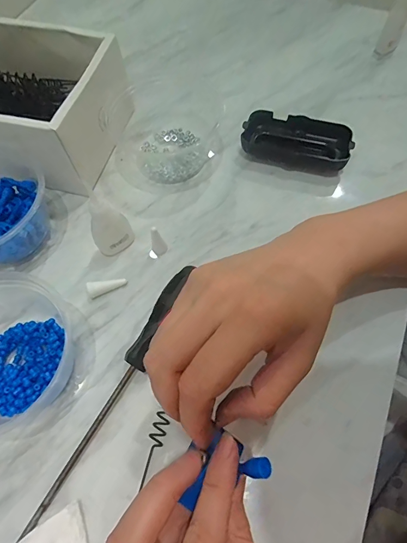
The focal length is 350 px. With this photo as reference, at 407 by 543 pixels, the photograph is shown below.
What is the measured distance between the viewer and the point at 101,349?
30.6 centimetres

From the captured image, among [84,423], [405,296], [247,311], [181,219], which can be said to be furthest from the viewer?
[181,219]

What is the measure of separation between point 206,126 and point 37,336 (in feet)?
0.917

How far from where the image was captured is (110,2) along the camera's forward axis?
545 millimetres

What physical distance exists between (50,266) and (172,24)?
1.292 feet

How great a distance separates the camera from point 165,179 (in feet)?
1.236

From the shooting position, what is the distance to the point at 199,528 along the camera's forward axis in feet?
0.521

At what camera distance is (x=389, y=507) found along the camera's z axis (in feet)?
1.176

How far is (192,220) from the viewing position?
36.0cm

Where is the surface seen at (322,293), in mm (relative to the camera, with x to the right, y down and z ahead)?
(67, 12, 198)

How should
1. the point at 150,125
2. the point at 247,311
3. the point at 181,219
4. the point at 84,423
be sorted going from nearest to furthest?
1. the point at 247,311
2. the point at 84,423
3. the point at 181,219
4. the point at 150,125

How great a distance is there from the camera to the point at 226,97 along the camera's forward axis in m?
0.422

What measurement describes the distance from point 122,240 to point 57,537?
0.230 m

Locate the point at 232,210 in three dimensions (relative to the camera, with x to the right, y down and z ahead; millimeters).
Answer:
(30, -62, 364)

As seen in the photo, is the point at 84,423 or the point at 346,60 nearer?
the point at 84,423

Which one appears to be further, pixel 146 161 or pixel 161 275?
pixel 146 161

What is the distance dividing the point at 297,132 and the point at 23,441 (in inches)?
15.17

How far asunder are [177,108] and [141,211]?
14.8 cm

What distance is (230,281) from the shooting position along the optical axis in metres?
0.184

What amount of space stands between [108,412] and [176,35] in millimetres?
486

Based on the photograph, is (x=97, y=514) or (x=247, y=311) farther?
(x=97, y=514)

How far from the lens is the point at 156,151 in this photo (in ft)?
1.295

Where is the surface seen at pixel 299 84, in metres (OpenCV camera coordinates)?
(0.117, -0.227, 0.431)
